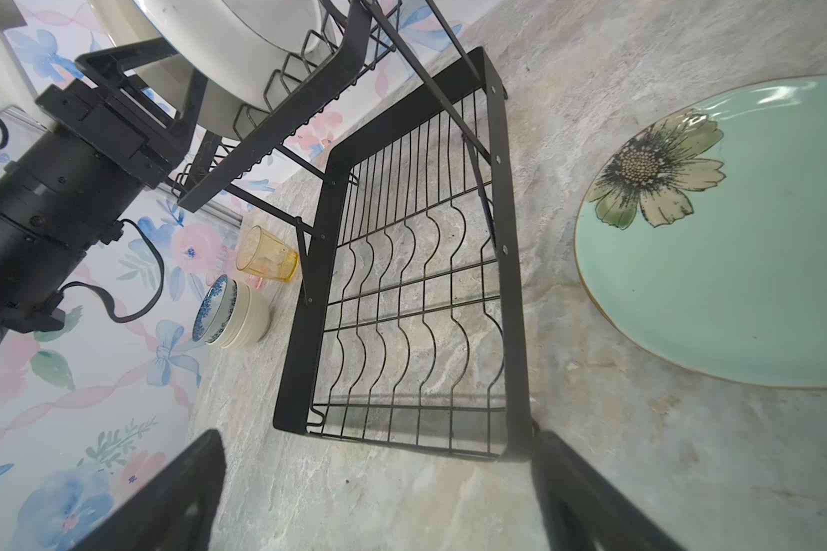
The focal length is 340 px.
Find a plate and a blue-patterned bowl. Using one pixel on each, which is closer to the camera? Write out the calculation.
Plate: at (729, 239), depth ≈ 23.3 cm
Blue-patterned bowl: at (215, 310), depth ≈ 59.8 cm
Depths: 23.3 < 59.8
Closer to the camera: plate
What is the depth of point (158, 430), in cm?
73.5
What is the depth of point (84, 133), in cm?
19.1
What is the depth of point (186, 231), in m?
0.924
